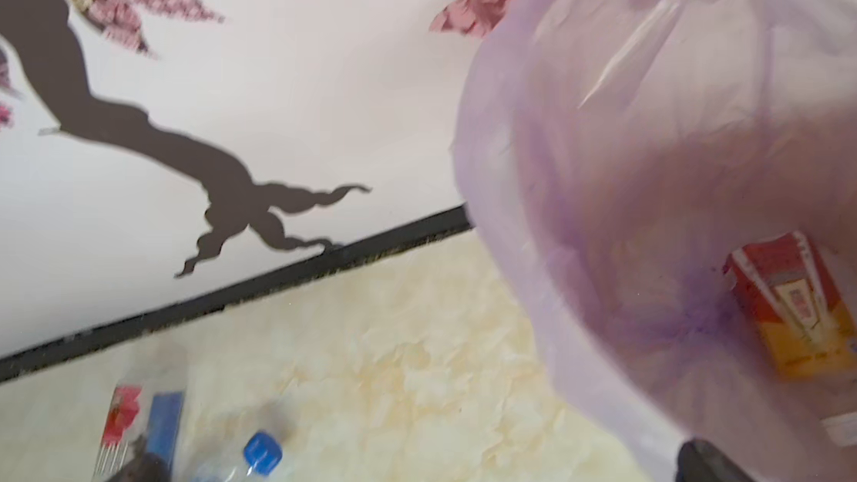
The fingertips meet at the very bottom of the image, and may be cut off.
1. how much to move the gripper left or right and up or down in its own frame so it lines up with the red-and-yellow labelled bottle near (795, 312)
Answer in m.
To center the red-and-yellow labelled bottle near (795, 312) on the tool axis, the gripper moves 0.267 m right and 0.157 m down.
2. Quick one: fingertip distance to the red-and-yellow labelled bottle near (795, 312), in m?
Around 0.381 m to the red-and-yellow labelled bottle near (795, 312).
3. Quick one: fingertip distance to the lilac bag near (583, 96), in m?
Around 0.229 m to the lilac bag near (583, 96).
